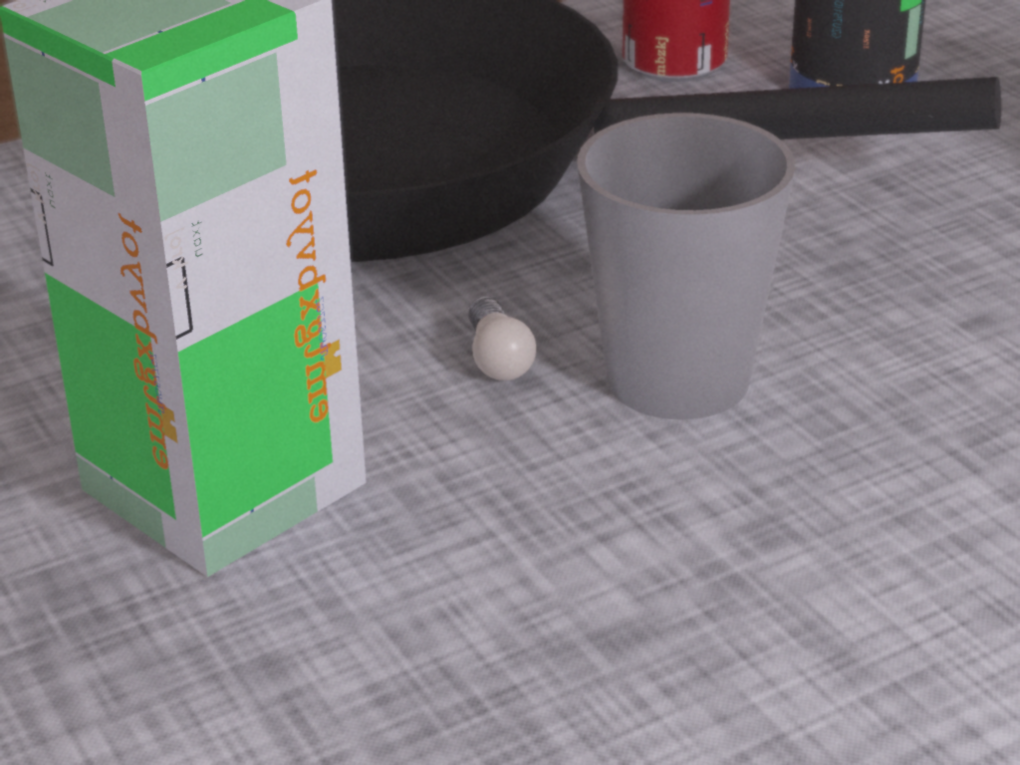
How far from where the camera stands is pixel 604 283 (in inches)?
28.54

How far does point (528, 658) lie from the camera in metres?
0.64

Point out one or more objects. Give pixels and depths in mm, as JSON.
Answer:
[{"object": "cup", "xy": [682, 262], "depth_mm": 697}]

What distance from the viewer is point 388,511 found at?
27.64 inches

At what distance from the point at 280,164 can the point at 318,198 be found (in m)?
0.02

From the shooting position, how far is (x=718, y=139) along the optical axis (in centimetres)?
74.6

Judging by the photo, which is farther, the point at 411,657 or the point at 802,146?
the point at 802,146

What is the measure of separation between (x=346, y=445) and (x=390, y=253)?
0.540ft

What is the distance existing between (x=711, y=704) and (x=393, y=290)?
0.28 metres

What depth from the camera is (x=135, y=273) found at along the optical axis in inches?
24.40

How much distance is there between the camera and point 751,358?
746mm

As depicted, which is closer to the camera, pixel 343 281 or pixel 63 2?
pixel 63 2

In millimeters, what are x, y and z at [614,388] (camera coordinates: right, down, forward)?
(40, 2, 757)

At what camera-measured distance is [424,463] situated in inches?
28.56

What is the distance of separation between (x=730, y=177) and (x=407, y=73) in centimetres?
28.8

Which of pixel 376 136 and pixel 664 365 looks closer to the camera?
pixel 664 365

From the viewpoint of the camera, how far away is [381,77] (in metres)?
0.99

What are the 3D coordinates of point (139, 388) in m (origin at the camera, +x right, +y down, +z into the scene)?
(-0.121, 0.002, 0.650)
